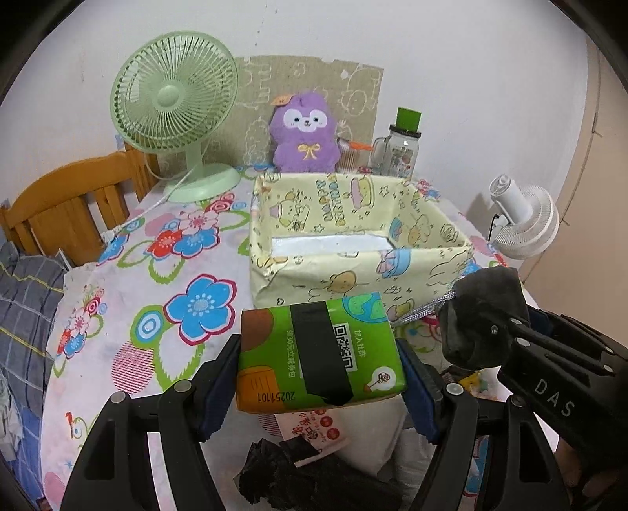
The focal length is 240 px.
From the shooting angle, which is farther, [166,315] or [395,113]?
[395,113]

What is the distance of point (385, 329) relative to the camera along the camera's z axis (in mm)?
103

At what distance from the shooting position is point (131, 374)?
0.556 ft

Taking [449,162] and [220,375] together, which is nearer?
[220,375]

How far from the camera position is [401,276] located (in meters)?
0.180

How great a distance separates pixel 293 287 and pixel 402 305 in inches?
4.31

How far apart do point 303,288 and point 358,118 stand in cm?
53.1

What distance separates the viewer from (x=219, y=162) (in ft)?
1.734

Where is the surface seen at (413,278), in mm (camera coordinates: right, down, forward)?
(78, 3, 186)

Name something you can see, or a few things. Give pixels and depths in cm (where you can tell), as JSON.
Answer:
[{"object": "wooden chair", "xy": [74, 204]}, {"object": "green desk fan", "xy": [176, 105], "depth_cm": 24.5}, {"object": "floral tablecloth", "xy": [176, 275], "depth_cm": 26.7}, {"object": "pouch", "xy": [482, 314], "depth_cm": 11.4}, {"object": "purple plush", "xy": [306, 135], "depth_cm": 42.1}, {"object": "pale yellow cartoon-print box", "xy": [353, 275], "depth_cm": 16.5}]

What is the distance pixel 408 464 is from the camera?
12.7 cm

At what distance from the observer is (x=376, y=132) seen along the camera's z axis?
0.535 meters

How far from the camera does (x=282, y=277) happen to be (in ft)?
0.508

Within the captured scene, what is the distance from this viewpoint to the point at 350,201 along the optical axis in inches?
11.55

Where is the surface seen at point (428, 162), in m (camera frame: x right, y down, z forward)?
(0.334, -0.332, 0.609)

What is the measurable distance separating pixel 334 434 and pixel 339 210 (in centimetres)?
24.9

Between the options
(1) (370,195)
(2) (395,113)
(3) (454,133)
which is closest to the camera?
(1) (370,195)

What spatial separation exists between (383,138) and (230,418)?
56.9cm
